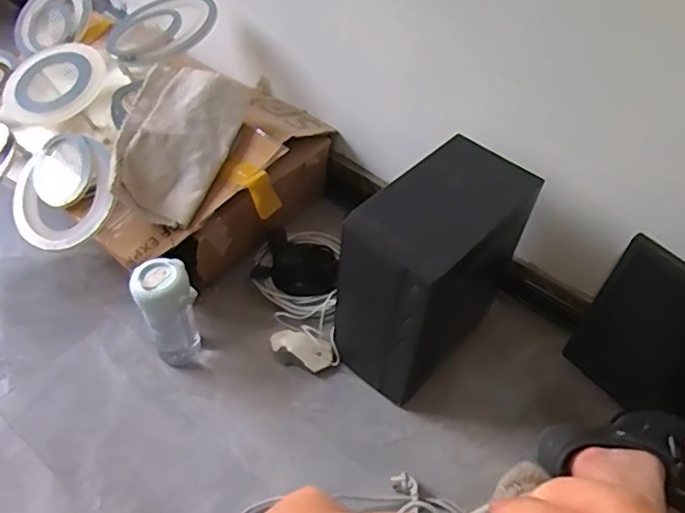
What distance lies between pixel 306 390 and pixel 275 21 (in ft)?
2.596

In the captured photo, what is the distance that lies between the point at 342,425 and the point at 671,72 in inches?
30.81

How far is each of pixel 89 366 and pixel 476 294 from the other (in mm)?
672

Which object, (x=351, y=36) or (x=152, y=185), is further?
(x=351, y=36)

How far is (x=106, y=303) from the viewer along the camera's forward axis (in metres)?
1.065

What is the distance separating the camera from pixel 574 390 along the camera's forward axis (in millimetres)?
989

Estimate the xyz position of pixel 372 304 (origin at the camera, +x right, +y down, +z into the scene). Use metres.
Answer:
(0.044, 0.070, 0.832)

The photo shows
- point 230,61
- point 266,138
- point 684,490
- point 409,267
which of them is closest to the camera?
point 409,267

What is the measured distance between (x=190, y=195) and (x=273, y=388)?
1.187ft

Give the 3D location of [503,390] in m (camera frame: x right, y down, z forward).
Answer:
(0.289, 0.241, 1.027)

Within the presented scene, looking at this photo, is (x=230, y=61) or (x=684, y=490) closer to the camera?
(x=684, y=490)

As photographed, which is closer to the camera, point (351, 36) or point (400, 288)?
point (400, 288)

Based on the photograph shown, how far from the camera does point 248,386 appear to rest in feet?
3.293

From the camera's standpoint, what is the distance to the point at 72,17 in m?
1.133

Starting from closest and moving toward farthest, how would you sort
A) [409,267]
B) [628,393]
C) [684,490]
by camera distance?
[409,267] < [684,490] < [628,393]

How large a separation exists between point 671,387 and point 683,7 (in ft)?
1.947

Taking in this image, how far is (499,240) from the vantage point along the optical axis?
0.834m

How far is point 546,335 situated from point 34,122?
98.7 centimetres

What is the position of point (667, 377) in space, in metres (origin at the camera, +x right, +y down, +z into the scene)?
(0.518, 0.193, 0.912)

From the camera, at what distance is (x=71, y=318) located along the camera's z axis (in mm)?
1057

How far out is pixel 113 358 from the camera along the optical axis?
3.333 feet

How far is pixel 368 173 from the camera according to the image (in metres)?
1.246

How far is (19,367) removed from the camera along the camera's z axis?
3.214 ft
